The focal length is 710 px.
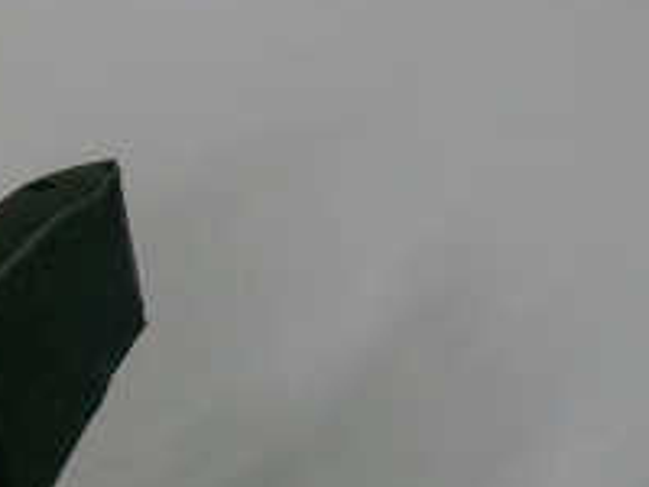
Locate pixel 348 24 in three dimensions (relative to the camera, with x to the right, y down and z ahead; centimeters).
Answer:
(0.8, -7.1, 23.1)

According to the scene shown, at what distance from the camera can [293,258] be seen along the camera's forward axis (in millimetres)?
179

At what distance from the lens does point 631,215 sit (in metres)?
0.191

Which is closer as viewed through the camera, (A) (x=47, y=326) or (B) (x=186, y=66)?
(A) (x=47, y=326)

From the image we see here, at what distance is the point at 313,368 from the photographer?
16.2 cm

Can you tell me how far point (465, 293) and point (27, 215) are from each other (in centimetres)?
11.6

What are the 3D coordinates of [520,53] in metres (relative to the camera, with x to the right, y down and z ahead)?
(0.064, -0.062, 0.227)

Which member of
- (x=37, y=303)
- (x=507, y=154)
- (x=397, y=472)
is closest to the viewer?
(x=37, y=303)

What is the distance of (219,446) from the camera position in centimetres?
15.1

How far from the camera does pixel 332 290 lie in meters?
0.174

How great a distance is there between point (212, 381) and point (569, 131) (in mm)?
128

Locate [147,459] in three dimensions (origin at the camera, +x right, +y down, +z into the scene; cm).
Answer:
(-3.7, 4.5, 14.9)

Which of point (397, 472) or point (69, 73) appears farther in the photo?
point (69, 73)

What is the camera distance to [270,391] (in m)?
0.159

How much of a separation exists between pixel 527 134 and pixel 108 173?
0.474ft

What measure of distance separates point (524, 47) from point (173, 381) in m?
0.154

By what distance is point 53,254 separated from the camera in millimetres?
81

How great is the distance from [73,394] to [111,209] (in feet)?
0.078

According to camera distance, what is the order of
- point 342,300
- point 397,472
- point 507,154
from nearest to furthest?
point 397,472 → point 342,300 → point 507,154

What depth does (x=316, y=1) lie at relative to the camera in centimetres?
23.6

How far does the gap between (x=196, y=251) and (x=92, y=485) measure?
6.0 centimetres

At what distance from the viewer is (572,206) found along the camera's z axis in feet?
0.630

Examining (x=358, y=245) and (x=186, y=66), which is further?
(x=186, y=66)
